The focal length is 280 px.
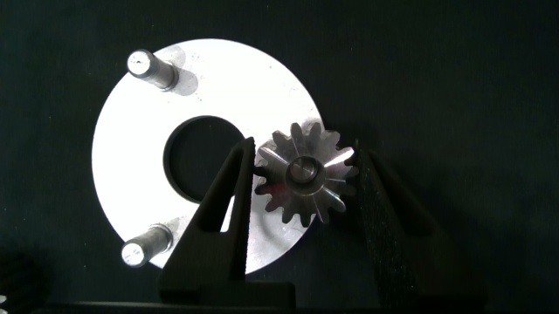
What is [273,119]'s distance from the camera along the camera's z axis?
15.8 cm

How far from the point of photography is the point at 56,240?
0.572 ft

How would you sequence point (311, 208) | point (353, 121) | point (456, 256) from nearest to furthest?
point (456, 256) → point (311, 208) → point (353, 121)

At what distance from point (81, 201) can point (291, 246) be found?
0.429ft

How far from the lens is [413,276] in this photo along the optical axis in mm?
67

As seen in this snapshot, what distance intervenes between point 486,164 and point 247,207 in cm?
14.5

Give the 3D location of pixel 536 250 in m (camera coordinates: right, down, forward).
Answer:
(0.146, 0.053, 0.160)

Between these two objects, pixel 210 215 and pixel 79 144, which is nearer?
pixel 210 215

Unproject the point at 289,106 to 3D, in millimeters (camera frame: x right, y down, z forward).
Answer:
(6, -28, 157)

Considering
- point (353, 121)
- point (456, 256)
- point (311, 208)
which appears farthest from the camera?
point (353, 121)

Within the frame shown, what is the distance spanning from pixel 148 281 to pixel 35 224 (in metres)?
0.08

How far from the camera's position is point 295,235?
16.0 centimetres

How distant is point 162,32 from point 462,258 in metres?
0.18

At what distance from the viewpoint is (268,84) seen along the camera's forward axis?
0.517 feet

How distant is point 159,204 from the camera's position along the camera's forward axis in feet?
0.54

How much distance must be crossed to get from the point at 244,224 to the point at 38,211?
16.5 cm

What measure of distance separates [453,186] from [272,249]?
0.11 m

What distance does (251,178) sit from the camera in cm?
10.1

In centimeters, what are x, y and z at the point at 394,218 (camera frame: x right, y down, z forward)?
(3.4, 1.8, 8.3)

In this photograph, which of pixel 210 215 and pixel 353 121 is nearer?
pixel 210 215

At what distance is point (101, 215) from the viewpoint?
0.17m

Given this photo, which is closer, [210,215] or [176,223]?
[210,215]

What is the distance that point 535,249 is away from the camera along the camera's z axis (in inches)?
6.28
